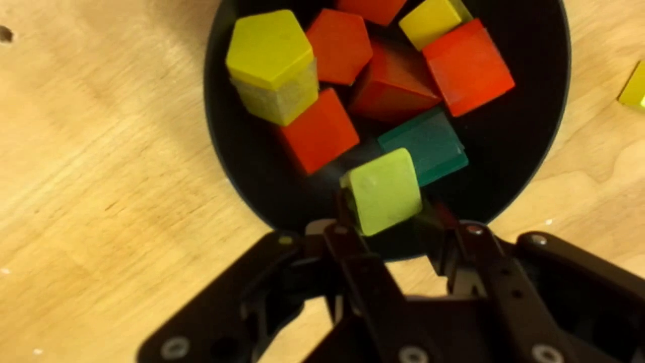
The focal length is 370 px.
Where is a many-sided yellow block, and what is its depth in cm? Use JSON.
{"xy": [270, 48], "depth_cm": 16.2}
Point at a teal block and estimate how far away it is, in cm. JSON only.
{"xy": [426, 141], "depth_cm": 20.7}
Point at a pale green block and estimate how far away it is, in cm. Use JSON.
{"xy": [386, 192], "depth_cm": 15.5}
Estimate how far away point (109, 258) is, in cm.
26.1
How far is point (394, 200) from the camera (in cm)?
15.6
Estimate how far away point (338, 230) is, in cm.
12.6
